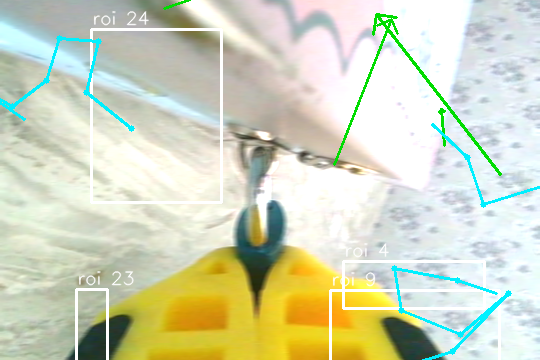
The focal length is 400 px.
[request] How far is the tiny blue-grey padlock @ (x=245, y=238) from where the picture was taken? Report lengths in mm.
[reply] It's 81 mm away.
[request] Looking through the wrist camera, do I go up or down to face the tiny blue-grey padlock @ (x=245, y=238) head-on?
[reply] Up, as the camera sees it.
